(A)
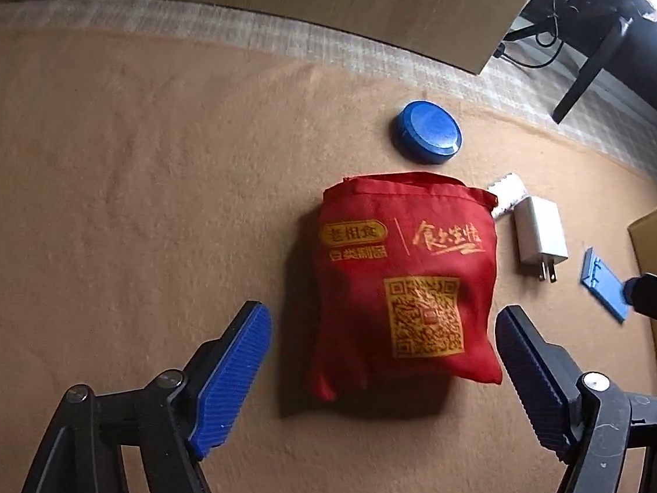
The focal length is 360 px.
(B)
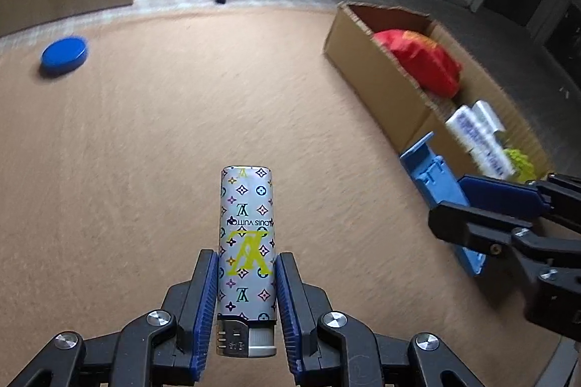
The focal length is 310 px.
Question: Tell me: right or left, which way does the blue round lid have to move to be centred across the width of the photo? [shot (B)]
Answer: right

